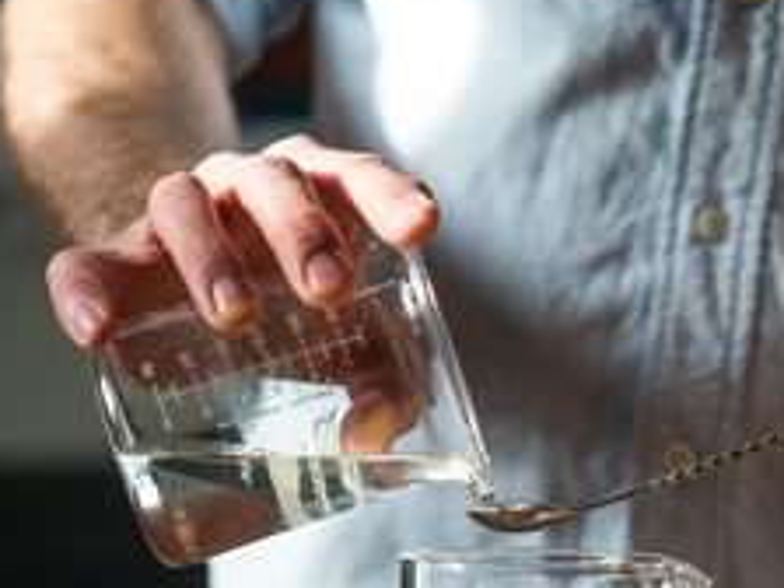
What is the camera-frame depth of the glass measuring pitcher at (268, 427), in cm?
104.3
